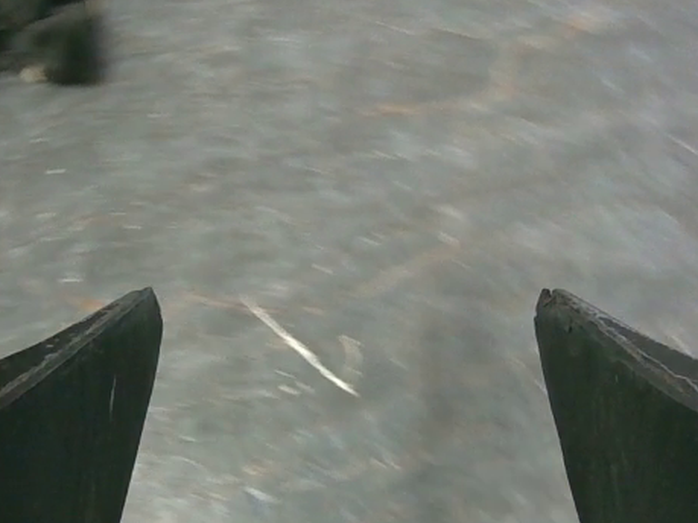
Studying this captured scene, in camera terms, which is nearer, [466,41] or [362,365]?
[362,365]

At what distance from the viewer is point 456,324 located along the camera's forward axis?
0.986 ft

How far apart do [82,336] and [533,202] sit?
25.3 cm

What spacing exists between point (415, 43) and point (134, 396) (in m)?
0.292

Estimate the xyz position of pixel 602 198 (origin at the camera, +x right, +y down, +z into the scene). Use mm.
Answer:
(124, -31, 318)

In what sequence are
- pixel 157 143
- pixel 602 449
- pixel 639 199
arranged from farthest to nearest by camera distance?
1. pixel 157 143
2. pixel 639 199
3. pixel 602 449

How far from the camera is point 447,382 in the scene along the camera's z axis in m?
0.291

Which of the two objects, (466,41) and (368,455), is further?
(466,41)

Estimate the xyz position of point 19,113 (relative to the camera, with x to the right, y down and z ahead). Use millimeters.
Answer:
(-193, -87, 381)

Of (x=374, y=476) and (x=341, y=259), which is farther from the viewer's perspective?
(x=341, y=259)

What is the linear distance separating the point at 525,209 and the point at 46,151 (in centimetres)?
26.4

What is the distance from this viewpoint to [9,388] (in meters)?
0.089

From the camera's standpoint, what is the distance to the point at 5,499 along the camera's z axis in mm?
85

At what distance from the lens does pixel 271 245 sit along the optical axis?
0.327 metres

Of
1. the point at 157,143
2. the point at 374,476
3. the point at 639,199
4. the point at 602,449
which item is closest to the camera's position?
the point at 602,449

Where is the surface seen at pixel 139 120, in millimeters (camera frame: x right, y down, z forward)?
(-119, -80, 369)

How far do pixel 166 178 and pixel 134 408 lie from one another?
236 mm

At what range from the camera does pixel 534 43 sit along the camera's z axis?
360 mm

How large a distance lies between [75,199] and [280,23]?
0.156 m

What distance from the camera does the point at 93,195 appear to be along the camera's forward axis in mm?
352

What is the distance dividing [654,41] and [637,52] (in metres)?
0.012

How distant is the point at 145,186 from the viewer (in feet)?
1.150

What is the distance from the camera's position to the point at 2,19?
0.365 metres
